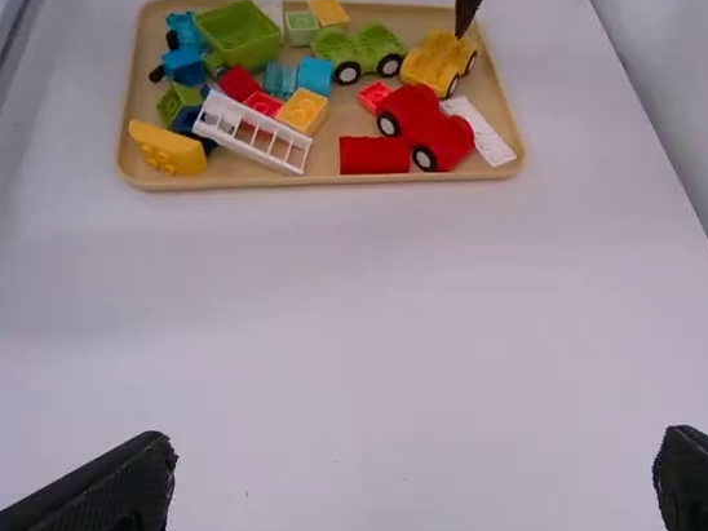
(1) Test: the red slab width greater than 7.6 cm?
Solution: nope
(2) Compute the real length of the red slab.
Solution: 6.4 cm
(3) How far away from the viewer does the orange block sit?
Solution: 47.4 cm
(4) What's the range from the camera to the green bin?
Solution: 51.1 cm
